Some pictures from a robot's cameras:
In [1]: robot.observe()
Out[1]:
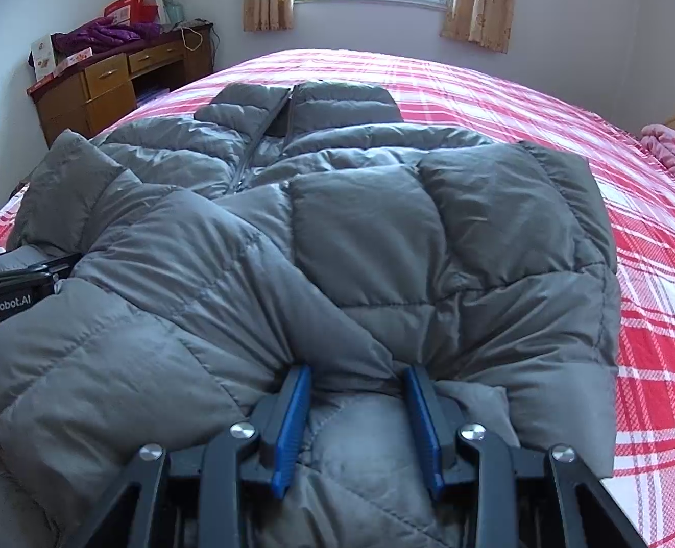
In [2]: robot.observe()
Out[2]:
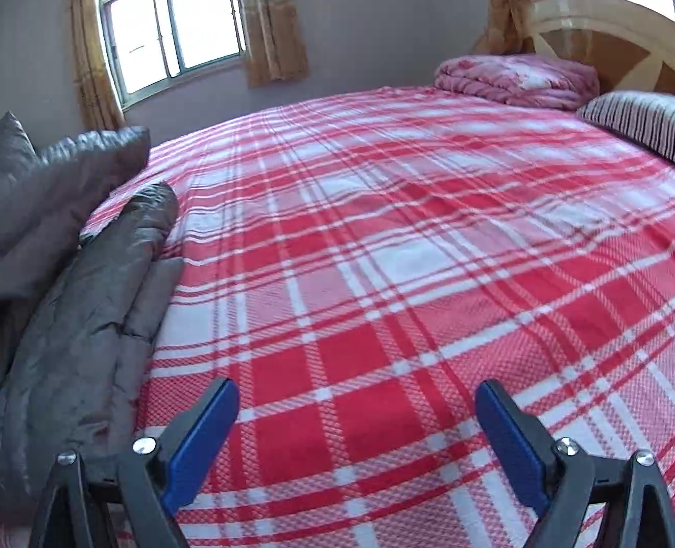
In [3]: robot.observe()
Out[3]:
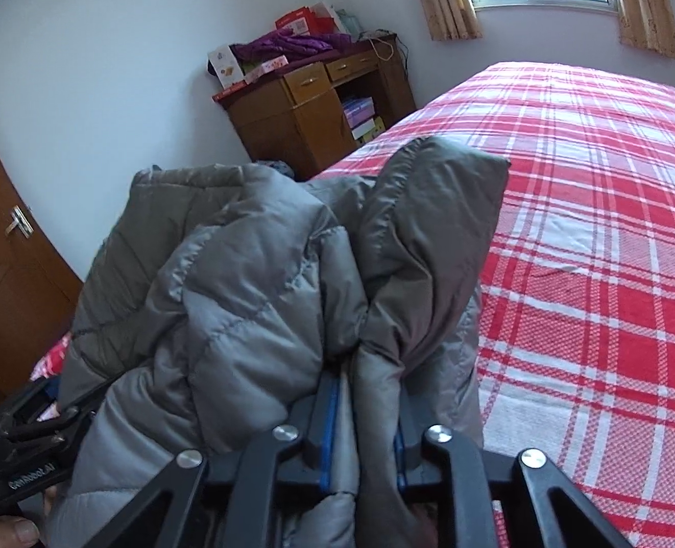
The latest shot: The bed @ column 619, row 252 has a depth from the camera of 6.2 in.
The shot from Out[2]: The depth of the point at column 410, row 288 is 7.2 in.
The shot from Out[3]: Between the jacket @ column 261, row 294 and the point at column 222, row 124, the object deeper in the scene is the point at column 222, row 124.
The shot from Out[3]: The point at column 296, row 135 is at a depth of 55.5 in.
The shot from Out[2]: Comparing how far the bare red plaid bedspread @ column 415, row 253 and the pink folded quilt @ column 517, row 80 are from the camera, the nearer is the bare red plaid bedspread.
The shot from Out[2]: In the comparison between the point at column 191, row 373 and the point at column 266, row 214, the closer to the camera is the point at column 191, row 373.
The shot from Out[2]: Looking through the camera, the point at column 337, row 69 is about 69.6 in away.
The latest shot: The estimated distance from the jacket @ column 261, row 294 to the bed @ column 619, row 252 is 9.3 in.
